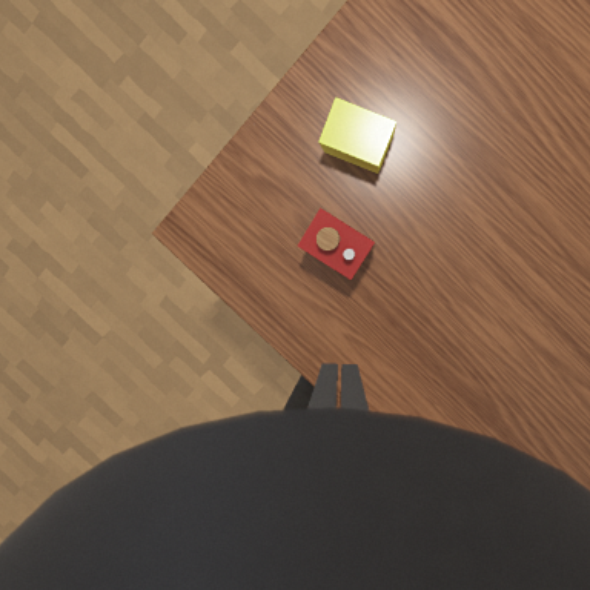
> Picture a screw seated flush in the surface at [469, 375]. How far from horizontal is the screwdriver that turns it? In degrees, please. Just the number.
90
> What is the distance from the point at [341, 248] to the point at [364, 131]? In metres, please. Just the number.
0.13
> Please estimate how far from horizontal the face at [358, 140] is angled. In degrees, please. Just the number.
0
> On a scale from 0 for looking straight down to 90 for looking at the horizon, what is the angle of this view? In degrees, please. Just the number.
13
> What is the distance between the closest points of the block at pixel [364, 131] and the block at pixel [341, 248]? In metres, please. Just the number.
0.07
